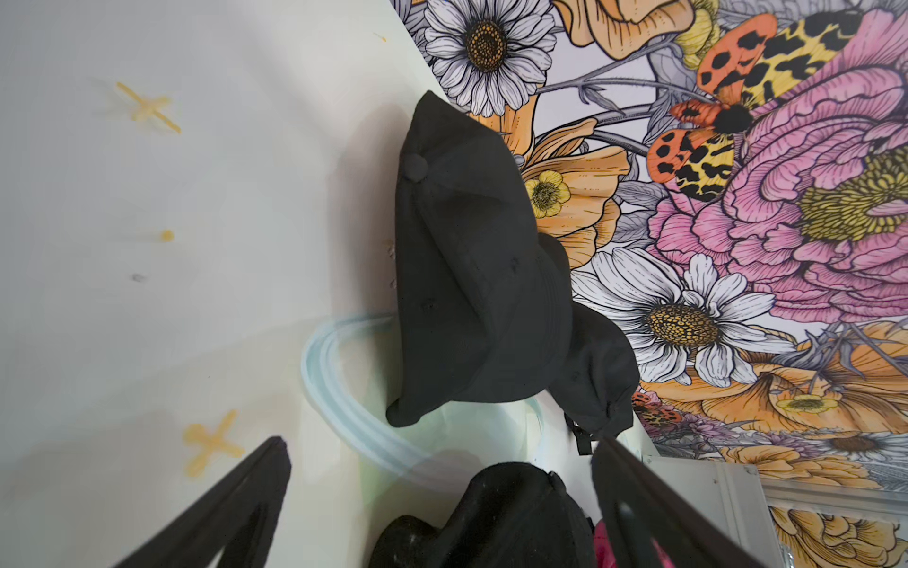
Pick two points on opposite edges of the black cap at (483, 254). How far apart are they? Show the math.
True size ≈ 17.8 cm
Endpoints: (477, 401), (489, 129)
Size in the image = √((489 - 477)² + (401 - 129)²) = 272 px
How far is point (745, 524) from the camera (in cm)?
47.7
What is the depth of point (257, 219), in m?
0.16
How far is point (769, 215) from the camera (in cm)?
32.8
